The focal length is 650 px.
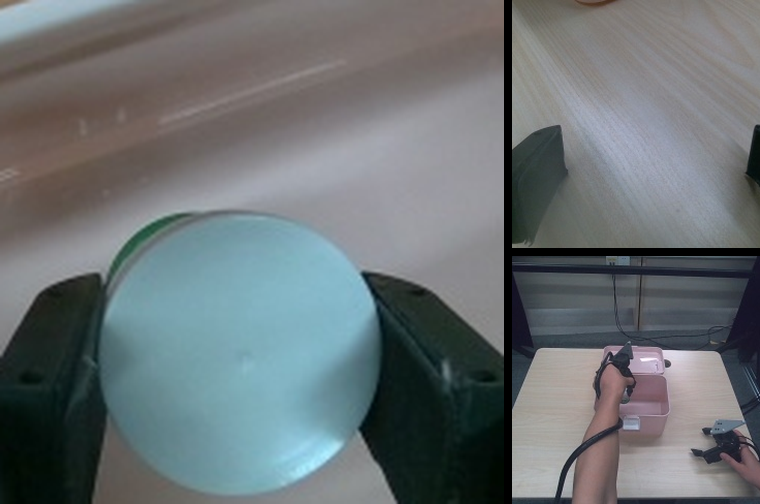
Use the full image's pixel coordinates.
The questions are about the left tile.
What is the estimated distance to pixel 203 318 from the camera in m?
0.090

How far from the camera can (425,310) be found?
94mm

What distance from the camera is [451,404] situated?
7.6cm

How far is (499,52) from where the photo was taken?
0.680 feet

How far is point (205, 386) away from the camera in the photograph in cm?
9.0

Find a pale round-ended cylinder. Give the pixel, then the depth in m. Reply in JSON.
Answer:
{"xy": [238, 354], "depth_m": 0.091}

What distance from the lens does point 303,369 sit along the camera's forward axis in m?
0.092

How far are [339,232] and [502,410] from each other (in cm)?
12.8

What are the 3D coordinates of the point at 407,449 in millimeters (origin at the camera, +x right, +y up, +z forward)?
(20, -26, 86)

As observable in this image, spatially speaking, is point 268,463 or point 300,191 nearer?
point 268,463

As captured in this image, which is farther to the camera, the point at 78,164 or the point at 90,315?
the point at 78,164

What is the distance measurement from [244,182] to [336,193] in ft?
0.094

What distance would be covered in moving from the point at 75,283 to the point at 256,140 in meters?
0.102

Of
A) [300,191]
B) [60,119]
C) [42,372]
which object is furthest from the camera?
[300,191]

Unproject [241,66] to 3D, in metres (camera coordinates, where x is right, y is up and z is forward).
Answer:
(-0.004, 0.053, 0.187)

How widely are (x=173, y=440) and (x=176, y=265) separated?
2.5 centimetres

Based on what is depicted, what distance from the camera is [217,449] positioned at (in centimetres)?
9.0

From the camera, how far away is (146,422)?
8.9 centimetres
